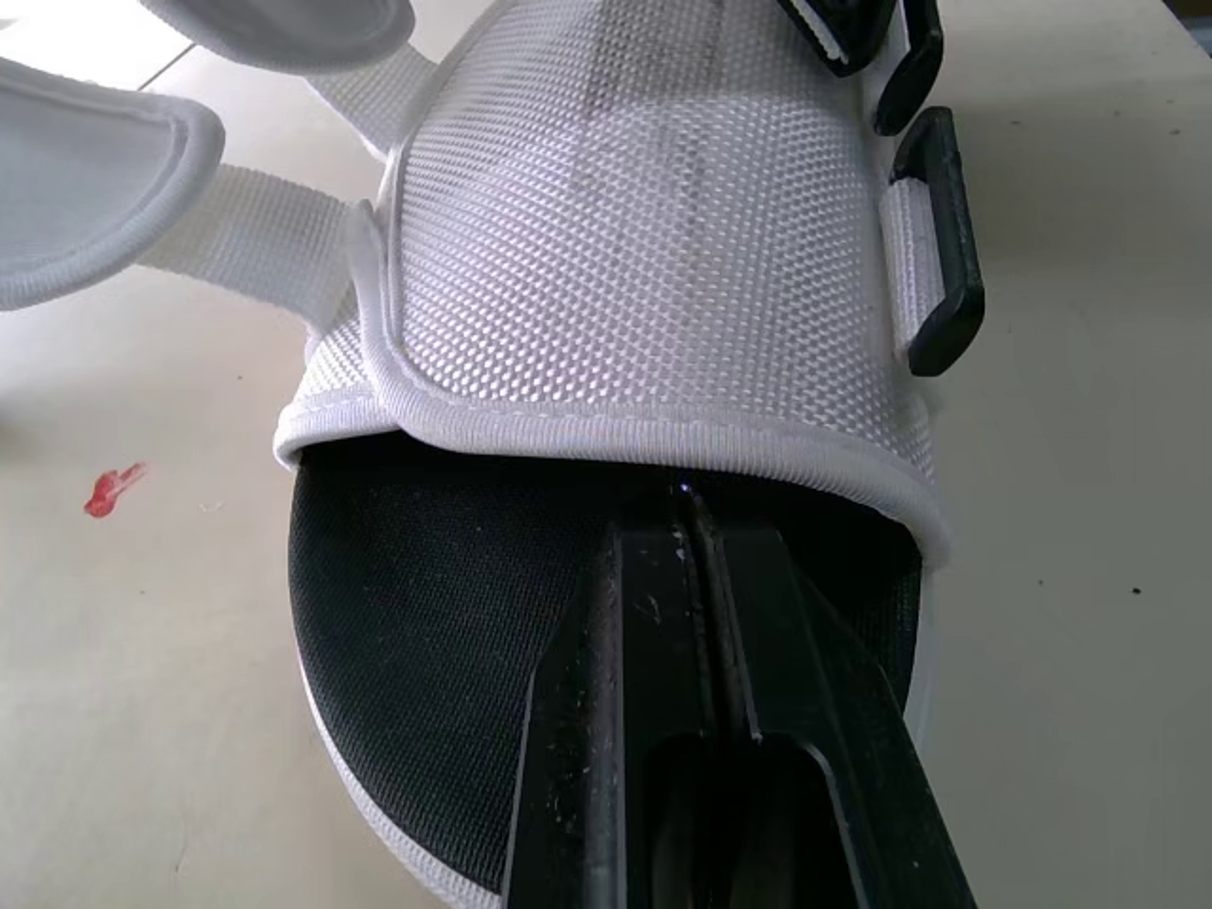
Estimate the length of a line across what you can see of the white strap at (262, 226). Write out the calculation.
True size ≈ 1.9 cm
Endpoints: (238, 291), (280, 181)
Size in pixels = sqrt((280 - 238)^2 + (291 - 181)^2) = 118 px
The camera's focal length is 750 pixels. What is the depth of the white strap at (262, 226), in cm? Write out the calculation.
Depth = focal length * true size / size in pixels = 750 * 1.9 / 118 = 12.1 cm
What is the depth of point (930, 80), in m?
0.11
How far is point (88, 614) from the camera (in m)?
0.14
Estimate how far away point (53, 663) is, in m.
0.13
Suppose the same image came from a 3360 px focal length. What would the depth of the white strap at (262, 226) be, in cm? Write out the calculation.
Depth = focal length * true size / size in pixels = 3360 * 1.9 / 118 = 54.1 cm
